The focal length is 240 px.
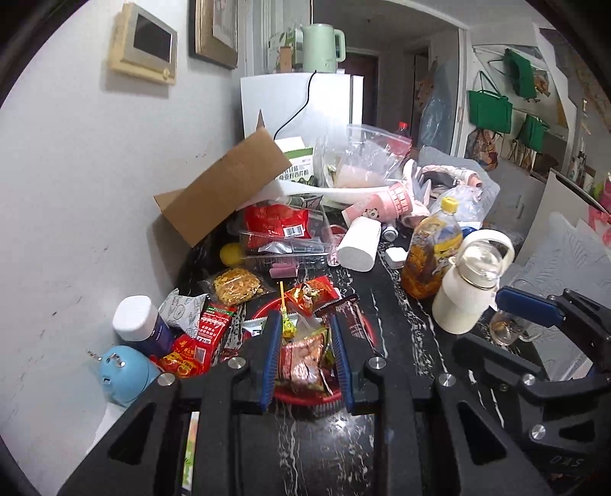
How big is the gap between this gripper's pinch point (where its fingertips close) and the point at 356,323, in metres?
0.176

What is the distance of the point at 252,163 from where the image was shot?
1.189 feet

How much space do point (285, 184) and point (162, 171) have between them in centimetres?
28.7

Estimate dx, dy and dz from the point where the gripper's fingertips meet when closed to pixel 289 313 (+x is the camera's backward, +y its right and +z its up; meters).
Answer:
(-0.196, -0.020, -0.043)

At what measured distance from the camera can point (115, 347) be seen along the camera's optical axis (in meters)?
0.217

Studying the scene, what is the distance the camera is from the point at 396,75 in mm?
2332

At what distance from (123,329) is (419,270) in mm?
489

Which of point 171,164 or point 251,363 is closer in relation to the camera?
point 251,363

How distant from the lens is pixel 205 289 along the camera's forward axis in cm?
42.3

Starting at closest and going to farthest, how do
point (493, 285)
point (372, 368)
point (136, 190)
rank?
point (372, 368) < point (493, 285) < point (136, 190)

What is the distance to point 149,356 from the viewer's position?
0.282 meters

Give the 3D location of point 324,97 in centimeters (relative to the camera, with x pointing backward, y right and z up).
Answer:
(-78.9, 8.4, 65.6)

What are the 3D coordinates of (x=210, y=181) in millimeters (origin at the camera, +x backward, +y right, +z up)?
(-353, -156, 127)

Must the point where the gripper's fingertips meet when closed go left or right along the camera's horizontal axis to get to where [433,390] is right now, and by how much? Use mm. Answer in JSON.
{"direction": "right", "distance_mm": 45}

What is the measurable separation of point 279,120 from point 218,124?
254mm

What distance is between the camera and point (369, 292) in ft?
1.463

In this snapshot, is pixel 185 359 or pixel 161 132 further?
pixel 161 132

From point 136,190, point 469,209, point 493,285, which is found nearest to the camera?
point 493,285

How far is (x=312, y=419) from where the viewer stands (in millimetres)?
261

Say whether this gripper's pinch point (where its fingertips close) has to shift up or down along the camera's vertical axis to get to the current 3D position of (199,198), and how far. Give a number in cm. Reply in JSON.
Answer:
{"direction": "up", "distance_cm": 13.5}

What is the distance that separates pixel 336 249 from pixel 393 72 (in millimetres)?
3447

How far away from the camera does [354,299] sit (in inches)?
12.36

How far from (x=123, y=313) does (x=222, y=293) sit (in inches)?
7.53

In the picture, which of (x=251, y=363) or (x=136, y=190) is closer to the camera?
(x=251, y=363)

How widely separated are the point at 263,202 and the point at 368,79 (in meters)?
3.682

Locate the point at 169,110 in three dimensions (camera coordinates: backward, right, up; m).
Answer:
(-0.404, -0.317, 0.349)

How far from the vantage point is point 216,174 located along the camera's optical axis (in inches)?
13.84
